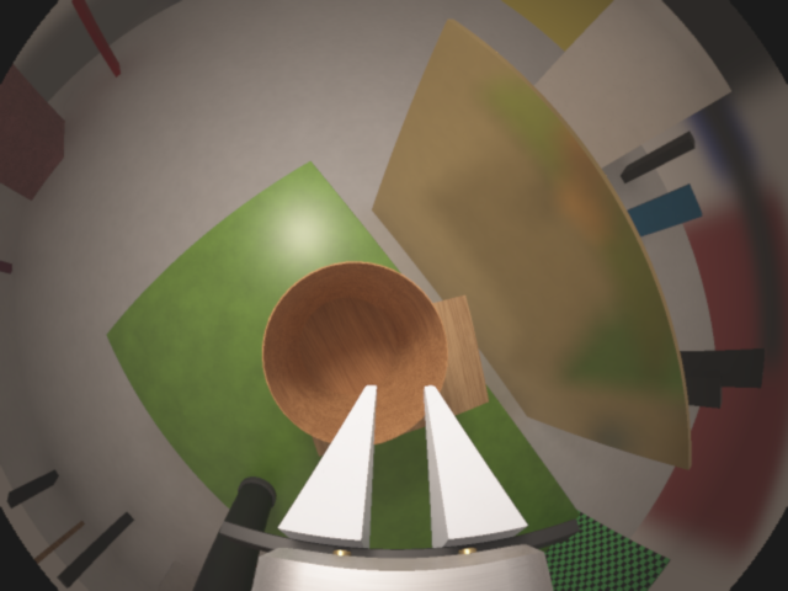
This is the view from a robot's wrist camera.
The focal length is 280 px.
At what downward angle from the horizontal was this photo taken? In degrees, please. 76
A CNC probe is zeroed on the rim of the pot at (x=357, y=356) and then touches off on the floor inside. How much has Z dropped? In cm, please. 21
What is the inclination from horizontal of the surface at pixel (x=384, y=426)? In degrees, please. 88
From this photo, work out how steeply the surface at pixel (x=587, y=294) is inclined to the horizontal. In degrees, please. 90
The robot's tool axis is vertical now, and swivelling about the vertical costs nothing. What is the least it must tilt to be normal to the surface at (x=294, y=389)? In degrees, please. 85
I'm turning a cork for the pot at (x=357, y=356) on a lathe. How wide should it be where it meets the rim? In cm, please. 25
